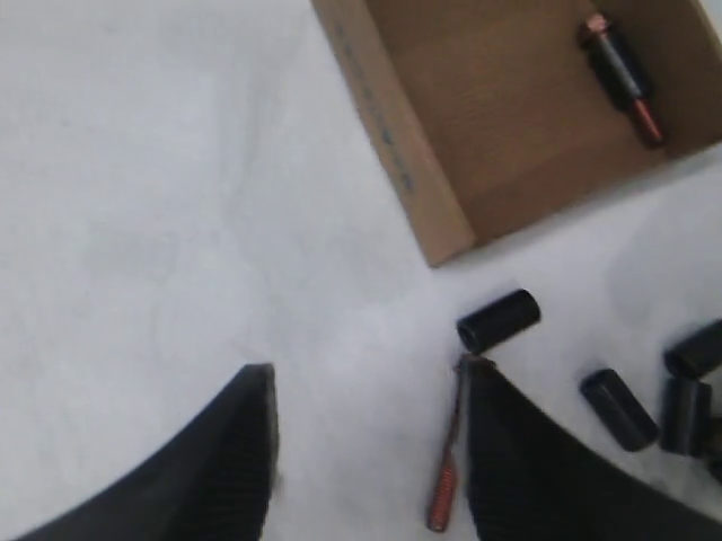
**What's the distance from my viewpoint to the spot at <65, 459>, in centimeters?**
Depth: 22.3 centimetres.

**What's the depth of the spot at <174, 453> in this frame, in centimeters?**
That's 8.1 centimetres.

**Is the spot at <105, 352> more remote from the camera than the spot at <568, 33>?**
no

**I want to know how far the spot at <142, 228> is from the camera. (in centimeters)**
Maybe 24.6 centimetres.

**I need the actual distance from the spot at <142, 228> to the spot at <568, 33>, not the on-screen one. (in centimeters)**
roughly 24.2 centimetres

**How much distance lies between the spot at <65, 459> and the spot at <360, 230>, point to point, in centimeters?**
It comes to 15.4 centimetres.

